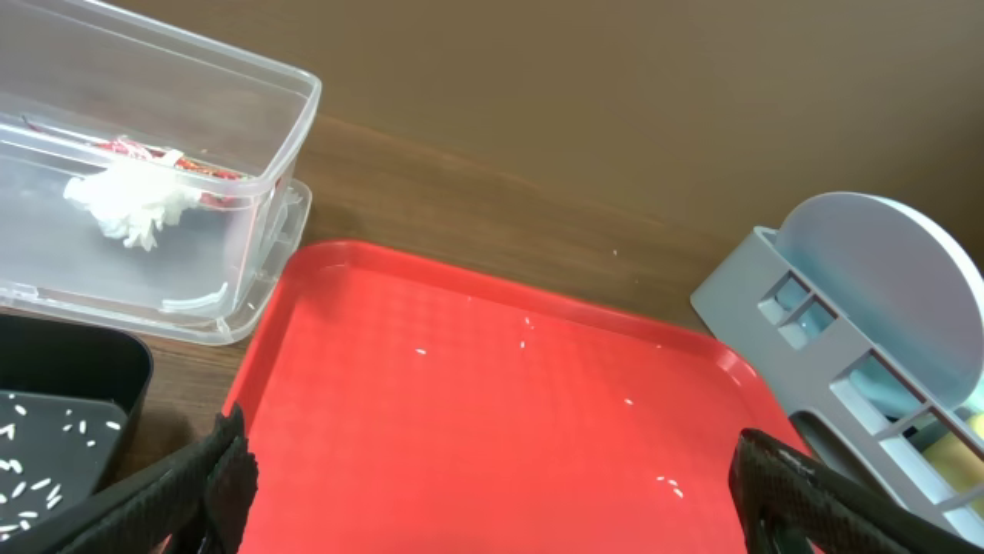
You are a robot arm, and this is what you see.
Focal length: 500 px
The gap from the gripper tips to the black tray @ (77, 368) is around 23.2 cm.
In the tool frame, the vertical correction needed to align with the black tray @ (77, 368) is 6.5 cm down.
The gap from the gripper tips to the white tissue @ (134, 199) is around 23.1 cm.
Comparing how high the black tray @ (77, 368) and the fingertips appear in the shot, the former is higher.
